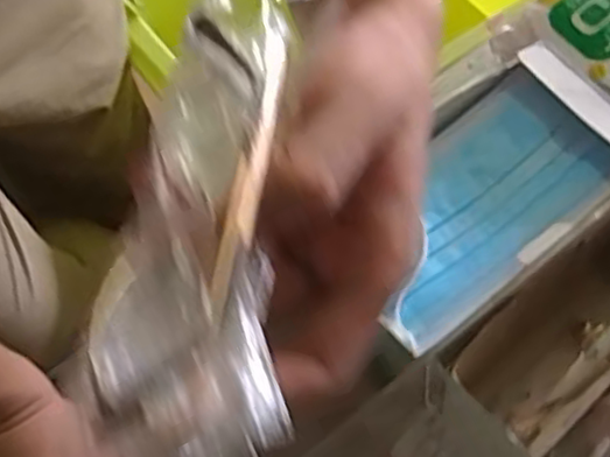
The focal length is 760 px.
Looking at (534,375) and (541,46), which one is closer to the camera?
(534,375)

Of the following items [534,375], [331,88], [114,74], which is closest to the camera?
[331,88]

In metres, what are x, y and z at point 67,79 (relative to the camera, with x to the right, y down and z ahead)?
(-0.188, -0.118, 0.672)

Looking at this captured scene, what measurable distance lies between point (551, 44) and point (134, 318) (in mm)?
327

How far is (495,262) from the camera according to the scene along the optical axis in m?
0.390

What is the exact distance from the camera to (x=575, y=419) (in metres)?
0.366

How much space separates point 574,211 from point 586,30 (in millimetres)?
123

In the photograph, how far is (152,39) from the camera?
0.766 m

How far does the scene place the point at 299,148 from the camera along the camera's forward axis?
0.702 ft

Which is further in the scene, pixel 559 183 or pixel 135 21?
pixel 135 21

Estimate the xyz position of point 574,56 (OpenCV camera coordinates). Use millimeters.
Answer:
(157, -101, 434)

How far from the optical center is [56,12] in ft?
2.115

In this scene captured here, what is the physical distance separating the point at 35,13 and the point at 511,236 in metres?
0.417

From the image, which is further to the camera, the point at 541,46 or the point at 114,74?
the point at 114,74

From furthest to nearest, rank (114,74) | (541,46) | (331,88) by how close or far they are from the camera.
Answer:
(114,74) > (541,46) > (331,88)

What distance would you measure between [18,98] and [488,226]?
0.402 metres

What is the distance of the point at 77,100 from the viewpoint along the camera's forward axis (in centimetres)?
69.4

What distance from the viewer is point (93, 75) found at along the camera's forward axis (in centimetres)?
69.6

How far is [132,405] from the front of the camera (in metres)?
0.188

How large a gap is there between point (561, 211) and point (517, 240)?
2.9 cm

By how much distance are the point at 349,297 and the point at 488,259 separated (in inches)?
6.66

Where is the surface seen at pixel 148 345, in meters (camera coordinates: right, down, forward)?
(-0.038, 0.029, 0.196)

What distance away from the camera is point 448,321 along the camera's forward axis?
0.371m
